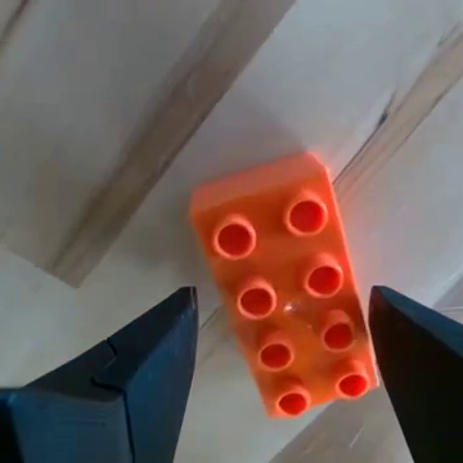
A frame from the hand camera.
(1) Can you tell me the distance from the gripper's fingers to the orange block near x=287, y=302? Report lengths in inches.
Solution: 0.3in
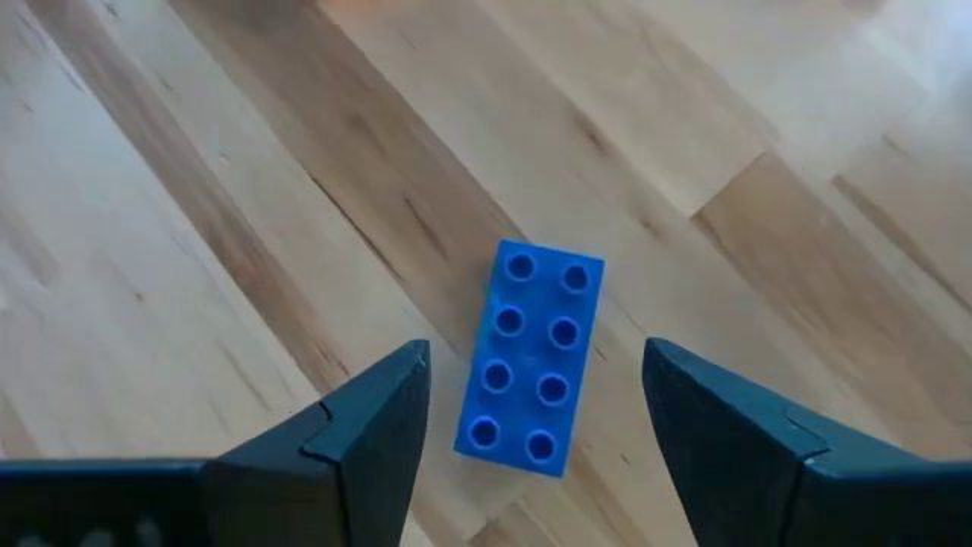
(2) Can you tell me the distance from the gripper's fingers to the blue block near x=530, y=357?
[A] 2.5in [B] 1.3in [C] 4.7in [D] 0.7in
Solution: B
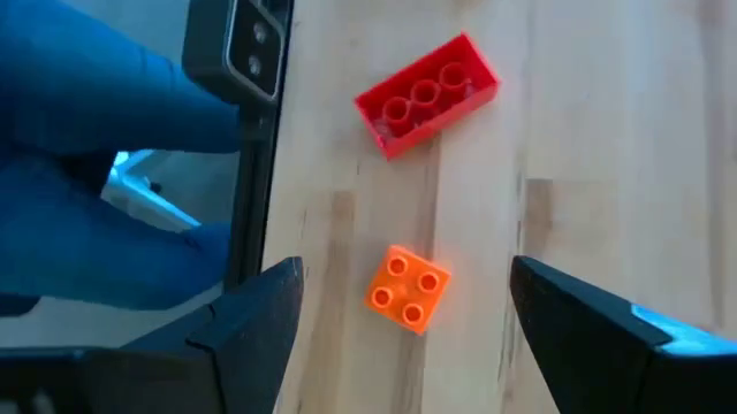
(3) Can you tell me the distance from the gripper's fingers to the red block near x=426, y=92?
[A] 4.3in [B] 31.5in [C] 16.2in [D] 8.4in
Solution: A
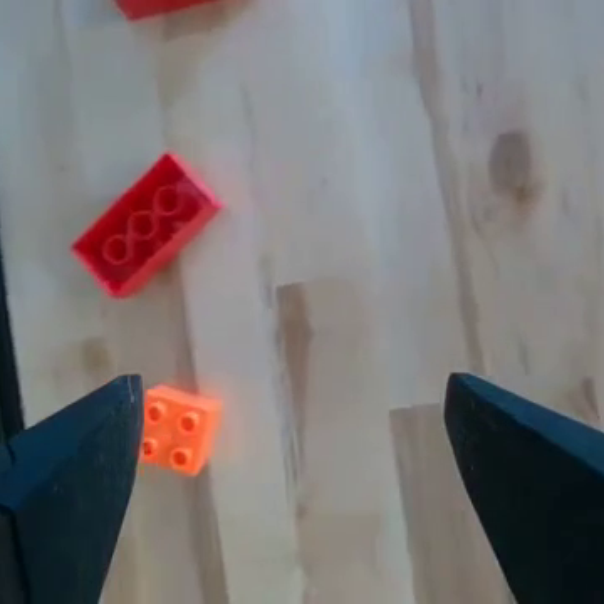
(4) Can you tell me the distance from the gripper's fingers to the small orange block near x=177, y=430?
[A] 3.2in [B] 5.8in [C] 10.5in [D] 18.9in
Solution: B
